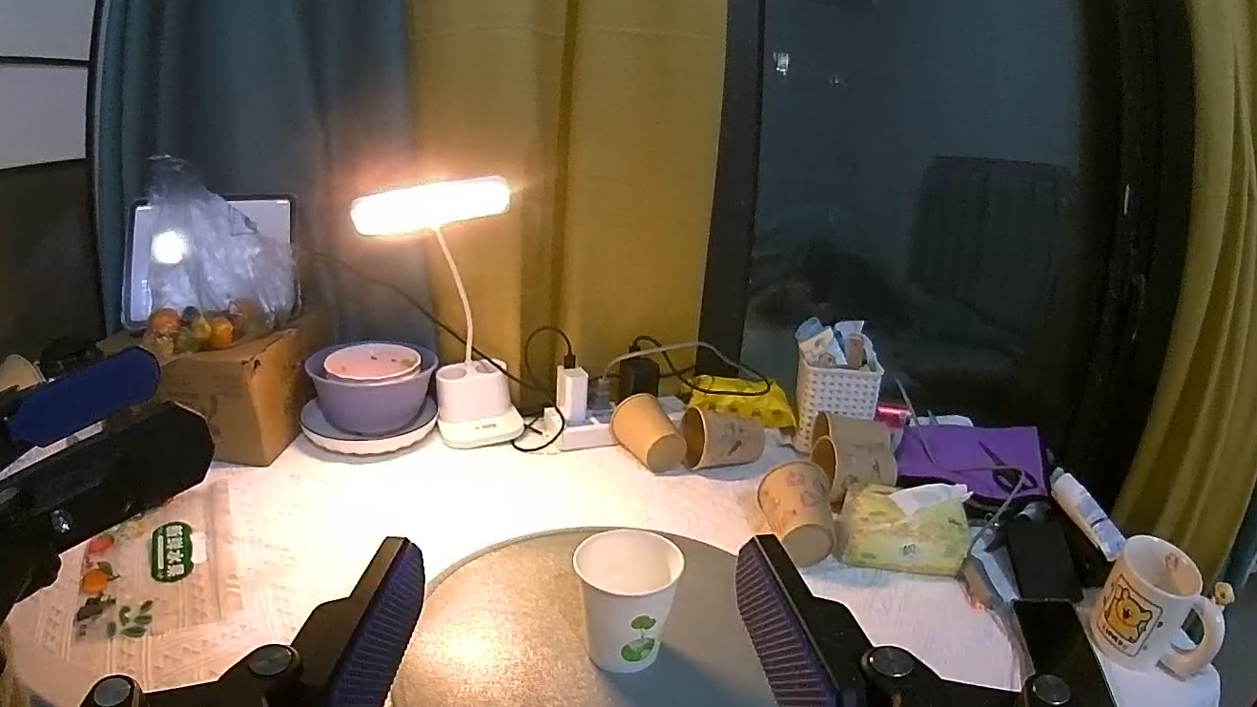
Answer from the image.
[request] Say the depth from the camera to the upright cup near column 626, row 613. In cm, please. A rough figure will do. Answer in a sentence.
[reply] The upright cup near column 626, row 613 has a depth from the camera of 35 cm.
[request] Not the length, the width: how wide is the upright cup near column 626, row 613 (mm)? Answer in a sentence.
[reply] The width across the upright cup near column 626, row 613 works out to 59 mm.
